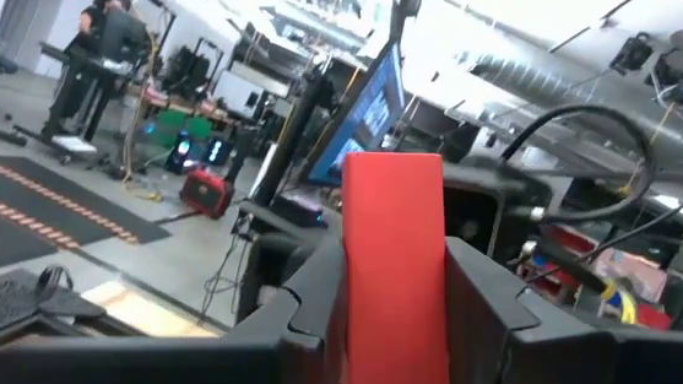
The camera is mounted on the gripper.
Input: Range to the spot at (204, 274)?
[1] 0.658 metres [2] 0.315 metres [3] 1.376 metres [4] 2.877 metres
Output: 4
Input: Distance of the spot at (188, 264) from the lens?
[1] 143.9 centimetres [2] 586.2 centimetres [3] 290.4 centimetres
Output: 3
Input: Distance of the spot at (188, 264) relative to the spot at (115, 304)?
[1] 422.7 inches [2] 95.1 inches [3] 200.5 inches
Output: 2
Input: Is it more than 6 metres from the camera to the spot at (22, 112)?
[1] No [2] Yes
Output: 1
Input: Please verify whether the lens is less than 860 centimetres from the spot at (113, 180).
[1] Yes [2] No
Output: 1
